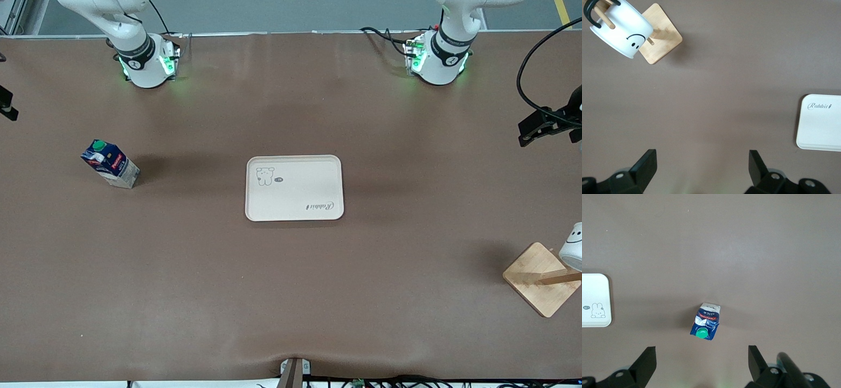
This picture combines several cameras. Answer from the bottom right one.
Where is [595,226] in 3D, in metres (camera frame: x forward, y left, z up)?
(0.608, 0.460, 0.257)

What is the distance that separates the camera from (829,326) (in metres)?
0.66

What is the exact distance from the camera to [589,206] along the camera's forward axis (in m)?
0.60

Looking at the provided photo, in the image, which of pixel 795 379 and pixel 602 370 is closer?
pixel 795 379

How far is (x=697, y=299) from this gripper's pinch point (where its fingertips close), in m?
0.48

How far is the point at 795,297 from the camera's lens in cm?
64.5

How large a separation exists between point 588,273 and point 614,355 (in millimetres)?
365

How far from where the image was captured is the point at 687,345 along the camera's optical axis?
2.194ft

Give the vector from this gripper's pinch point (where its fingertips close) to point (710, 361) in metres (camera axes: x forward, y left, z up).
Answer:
(0.515, 0.000, -0.246)

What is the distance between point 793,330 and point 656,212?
737 millimetres

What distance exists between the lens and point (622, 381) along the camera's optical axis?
0.10 meters

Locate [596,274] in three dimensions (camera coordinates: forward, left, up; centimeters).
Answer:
(62.6, 46.7, 6.9)

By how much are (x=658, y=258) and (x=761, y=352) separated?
586mm

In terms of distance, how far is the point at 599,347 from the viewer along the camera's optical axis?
0.67 m

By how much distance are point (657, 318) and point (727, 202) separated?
544 mm

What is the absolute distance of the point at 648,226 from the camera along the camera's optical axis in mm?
609

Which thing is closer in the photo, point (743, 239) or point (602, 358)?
point (743, 239)

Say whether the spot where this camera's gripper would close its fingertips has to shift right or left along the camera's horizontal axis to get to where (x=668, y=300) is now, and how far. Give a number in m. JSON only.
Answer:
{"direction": "left", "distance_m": 0.169}

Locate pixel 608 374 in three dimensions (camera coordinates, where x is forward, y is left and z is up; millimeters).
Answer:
(685, 457, -368)

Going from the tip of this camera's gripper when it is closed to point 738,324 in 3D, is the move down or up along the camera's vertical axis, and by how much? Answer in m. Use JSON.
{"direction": "down", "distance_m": 0.078}

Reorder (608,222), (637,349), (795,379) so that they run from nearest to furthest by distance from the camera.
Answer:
1. (795,379)
2. (608,222)
3. (637,349)

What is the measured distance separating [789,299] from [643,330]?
24.45 inches

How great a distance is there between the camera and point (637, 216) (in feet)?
1.98

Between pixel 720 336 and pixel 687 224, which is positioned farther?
pixel 720 336

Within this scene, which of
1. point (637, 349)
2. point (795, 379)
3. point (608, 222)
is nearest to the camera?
point (795, 379)

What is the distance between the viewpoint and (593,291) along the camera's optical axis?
0.64 m

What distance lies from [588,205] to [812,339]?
1054mm
